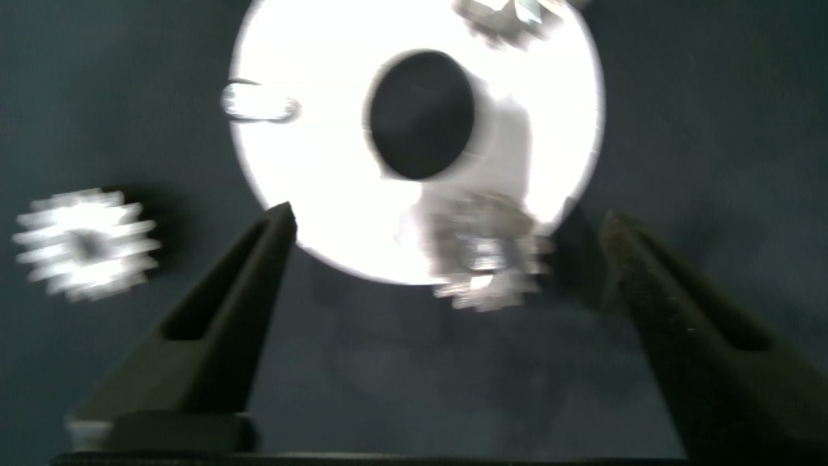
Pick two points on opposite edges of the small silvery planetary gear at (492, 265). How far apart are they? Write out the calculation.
Physical size ~ 4.6 cm
Opposite edges: (492, 194), (492, 310)
Apparent size = 310 - 194 = 116 px
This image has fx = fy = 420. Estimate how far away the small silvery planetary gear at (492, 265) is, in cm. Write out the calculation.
Depth = focal length * physical size / apparent size = 420 * 4.6 / 116 = 16.7 cm
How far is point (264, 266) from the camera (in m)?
0.099
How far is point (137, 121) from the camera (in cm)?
17.3
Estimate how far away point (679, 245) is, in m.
0.182
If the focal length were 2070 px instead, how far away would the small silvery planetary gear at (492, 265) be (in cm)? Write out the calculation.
Depth = focal length * physical size / apparent size = 2070 * 4.6 / 116 = 82.1 cm
